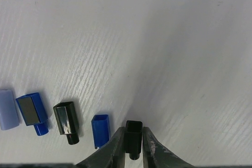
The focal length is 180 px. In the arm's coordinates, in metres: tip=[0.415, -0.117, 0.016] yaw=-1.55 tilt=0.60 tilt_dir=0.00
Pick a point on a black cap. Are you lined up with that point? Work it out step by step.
Black cap: at (133, 129)
Going straight down, the gripper lands at: (133, 131)
Error right in the image ≈ 0.000 m
Error up in the image ≈ 0.007 m
Image right, in the arm's axes = (cos(yaw), sin(yaw)) = (cos(-1.55), sin(-1.55)) = (0.021, -1.000)
Image up, in the arm's axes = (-sin(yaw), cos(yaw)) = (1.000, 0.021)
Move = error right * image right + error up * image up = 0.000 * (0.021, -1.000) + 0.007 * (1.000, 0.021) = (0.007, 0.000) m
Target = tip + move = (0.415, -0.117) + (0.007, 0.000) = (0.422, -0.117) m
Length of the move = sqrt(0.007^2 + 0.000^2) = 0.007 m
Lined up (within 0.02 m)? 0.007 < 0.02, so yes
